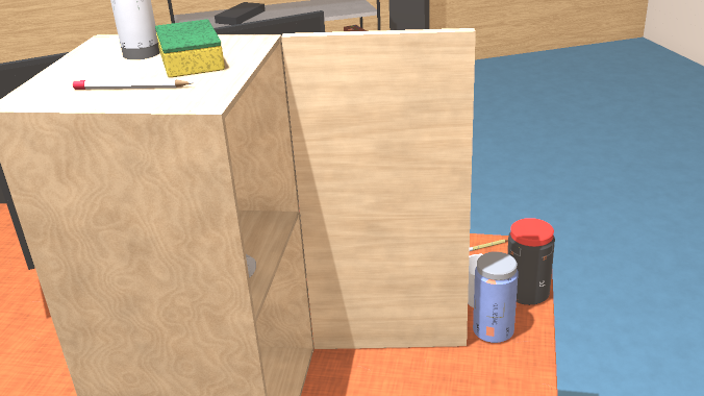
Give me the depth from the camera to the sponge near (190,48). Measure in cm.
approx. 87.9 cm

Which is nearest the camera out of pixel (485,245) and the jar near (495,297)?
the jar near (495,297)

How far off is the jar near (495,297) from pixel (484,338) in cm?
approx. 9.4 cm

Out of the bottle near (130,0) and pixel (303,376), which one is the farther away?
pixel (303,376)

